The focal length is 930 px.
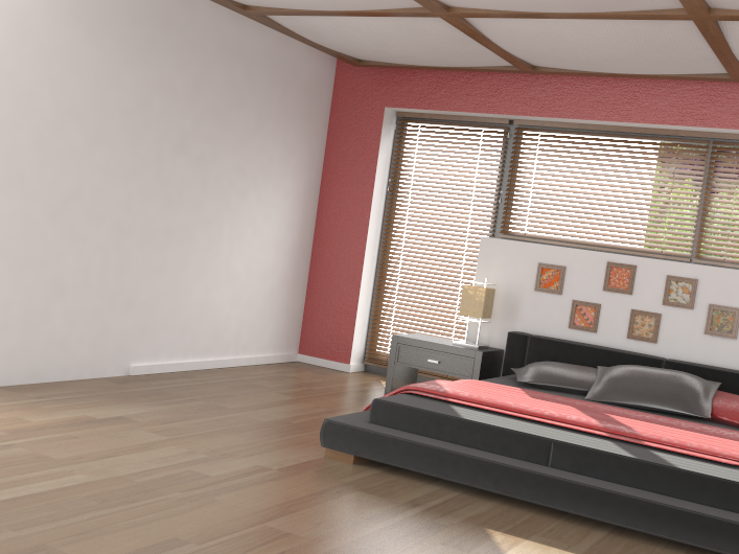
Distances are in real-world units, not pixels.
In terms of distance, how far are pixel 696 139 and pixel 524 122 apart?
1.24 metres

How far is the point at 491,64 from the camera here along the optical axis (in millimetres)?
6410

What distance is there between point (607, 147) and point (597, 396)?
6.80 feet

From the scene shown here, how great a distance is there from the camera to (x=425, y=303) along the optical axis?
723cm

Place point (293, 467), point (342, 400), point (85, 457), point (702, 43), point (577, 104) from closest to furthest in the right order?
point (85, 457) < point (293, 467) < point (702, 43) < point (342, 400) < point (577, 104)

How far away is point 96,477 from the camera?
12.0 feet

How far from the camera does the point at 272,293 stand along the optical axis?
7171 millimetres

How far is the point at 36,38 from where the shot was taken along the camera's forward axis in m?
5.01

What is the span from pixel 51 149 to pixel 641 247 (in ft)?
12.8

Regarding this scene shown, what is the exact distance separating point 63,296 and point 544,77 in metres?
3.59

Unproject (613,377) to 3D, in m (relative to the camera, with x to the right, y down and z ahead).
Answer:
(1.45, 0.60, 5.44)

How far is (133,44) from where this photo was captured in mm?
5610

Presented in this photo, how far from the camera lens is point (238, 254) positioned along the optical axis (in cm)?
675

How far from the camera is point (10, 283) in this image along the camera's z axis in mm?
5078

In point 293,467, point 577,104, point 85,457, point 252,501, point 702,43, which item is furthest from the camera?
point 577,104

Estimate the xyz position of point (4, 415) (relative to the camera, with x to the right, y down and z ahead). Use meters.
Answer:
(-1.74, 0.66, 4.46)

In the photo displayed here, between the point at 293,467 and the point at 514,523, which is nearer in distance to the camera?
the point at 514,523

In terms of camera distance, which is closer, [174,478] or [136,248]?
[174,478]

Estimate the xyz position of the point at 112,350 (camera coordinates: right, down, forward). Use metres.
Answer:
(-1.59, 0.46, 5.79)

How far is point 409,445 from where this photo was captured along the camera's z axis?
13.8ft

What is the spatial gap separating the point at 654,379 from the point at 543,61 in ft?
7.10

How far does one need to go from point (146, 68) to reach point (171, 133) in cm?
45
